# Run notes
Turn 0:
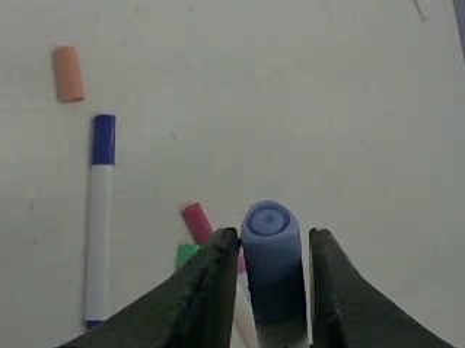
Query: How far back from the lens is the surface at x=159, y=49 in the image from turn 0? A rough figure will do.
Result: 15 inches
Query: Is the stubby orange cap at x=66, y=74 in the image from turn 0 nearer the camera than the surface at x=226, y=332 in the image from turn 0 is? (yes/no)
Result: no
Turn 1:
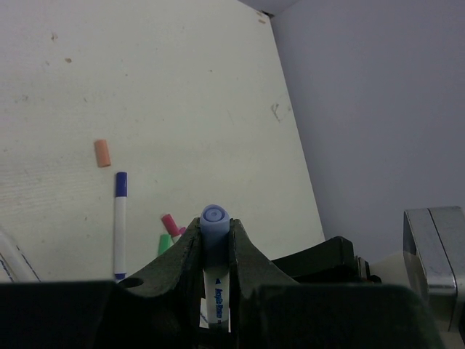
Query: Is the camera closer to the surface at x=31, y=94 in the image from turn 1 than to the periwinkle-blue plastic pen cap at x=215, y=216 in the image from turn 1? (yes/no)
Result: no
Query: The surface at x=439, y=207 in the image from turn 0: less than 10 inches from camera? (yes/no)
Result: no
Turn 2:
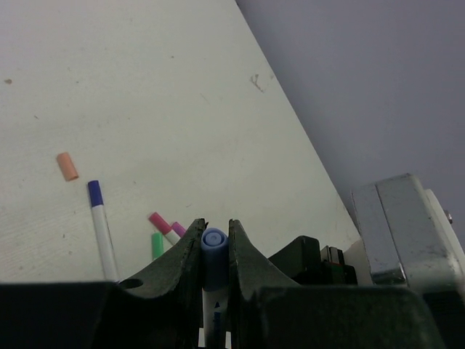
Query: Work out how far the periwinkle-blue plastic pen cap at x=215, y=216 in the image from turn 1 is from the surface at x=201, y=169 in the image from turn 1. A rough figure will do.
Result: 13 inches
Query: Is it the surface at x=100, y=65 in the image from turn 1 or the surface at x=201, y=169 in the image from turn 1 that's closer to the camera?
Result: the surface at x=100, y=65 in the image from turn 1
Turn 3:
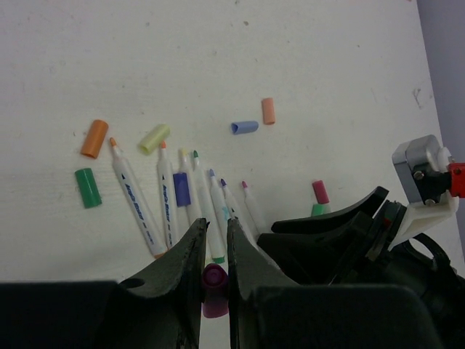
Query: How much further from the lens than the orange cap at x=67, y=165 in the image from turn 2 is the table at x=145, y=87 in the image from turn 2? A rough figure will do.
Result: 5 inches
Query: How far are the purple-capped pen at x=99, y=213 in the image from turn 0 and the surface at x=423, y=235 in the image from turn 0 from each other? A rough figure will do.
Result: 14 inches
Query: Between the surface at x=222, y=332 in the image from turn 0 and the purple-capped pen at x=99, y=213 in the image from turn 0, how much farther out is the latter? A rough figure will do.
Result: 8 inches
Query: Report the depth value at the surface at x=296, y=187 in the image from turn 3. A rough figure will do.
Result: 14 inches
